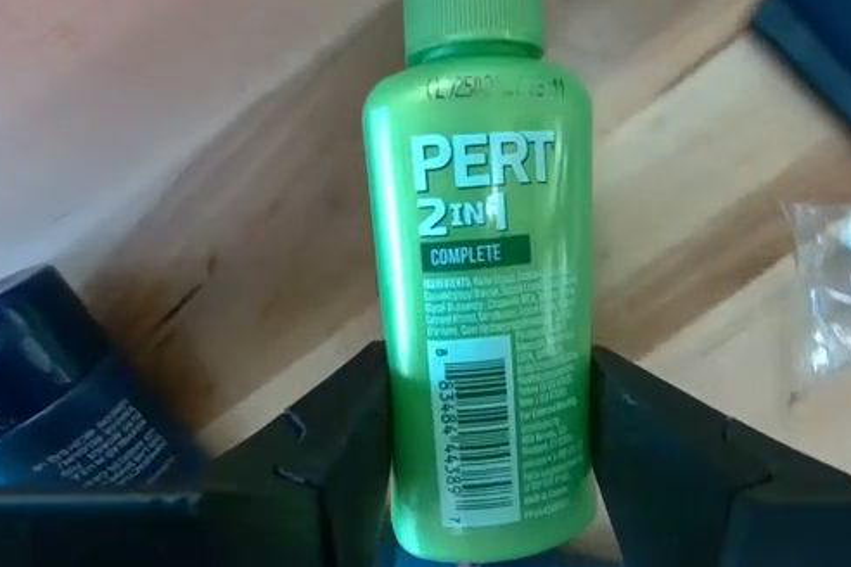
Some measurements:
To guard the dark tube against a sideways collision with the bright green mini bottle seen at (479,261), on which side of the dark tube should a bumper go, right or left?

Right.

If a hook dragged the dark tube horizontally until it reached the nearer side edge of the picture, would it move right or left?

Left.

